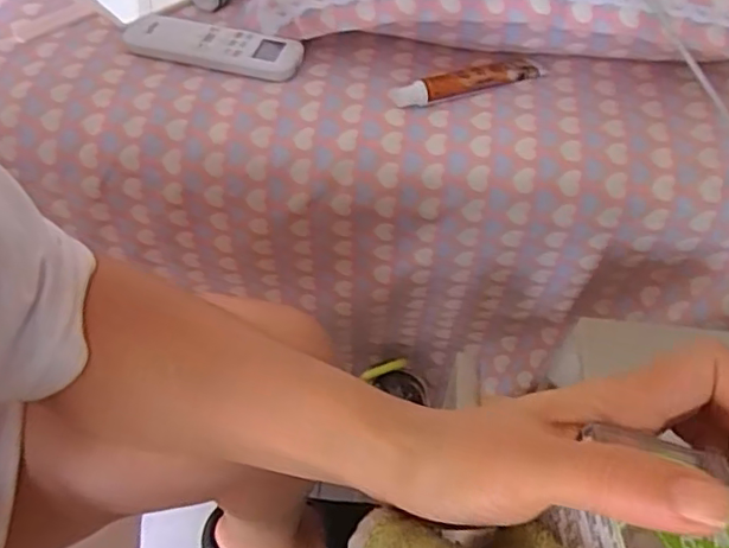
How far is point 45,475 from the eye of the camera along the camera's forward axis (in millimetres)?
386

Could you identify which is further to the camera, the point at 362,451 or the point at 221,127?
the point at 221,127

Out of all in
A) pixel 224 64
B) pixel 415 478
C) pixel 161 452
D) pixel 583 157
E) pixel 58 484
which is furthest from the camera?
pixel 224 64

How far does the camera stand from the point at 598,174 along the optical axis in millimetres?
458

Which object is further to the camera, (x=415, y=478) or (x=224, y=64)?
(x=224, y=64)

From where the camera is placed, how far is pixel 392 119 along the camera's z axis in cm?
48.4

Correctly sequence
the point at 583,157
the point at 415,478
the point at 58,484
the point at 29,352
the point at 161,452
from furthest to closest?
1. the point at 583,157
2. the point at 58,484
3. the point at 161,452
4. the point at 29,352
5. the point at 415,478

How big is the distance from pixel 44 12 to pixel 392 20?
295 mm

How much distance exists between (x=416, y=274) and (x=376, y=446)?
301 millimetres

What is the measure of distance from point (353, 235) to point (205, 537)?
42.0cm

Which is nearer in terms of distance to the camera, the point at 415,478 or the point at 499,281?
the point at 415,478

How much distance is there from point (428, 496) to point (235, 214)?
32.2 cm

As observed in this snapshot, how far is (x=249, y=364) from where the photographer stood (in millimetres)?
279

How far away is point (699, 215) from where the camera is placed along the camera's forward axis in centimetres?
46.2

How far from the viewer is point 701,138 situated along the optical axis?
1.534 feet

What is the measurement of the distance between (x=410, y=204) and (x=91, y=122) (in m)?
0.241

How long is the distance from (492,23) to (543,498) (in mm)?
377

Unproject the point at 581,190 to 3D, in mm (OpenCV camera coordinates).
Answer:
(149, -57, 459)

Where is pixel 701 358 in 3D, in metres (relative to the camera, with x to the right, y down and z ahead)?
(0.110, 0.028, 0.219)

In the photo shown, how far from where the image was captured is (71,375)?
0.300 m

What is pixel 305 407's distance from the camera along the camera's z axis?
0.262 m

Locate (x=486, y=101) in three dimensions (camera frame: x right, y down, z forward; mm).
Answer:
(90, -127, 492)

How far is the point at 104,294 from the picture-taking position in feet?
1.078
